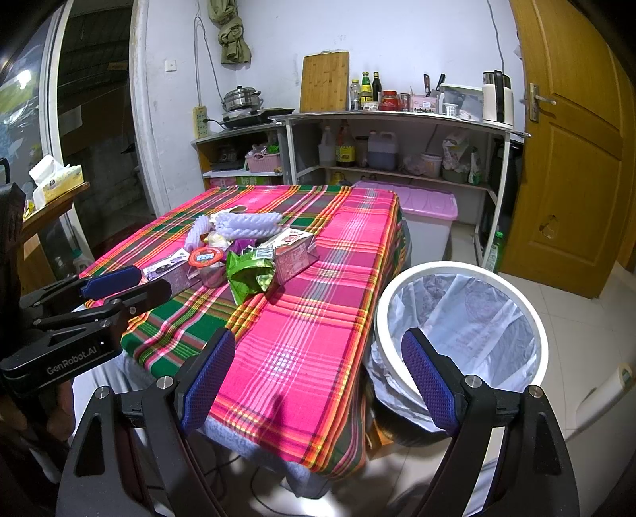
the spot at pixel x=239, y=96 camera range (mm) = 1315
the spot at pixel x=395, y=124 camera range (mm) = 1164
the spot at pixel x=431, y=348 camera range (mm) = 91
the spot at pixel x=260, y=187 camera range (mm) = 663
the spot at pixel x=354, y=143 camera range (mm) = 1261
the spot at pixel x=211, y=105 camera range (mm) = 1308
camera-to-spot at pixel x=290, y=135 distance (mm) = 1073
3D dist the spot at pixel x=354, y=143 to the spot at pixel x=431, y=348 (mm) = 1394
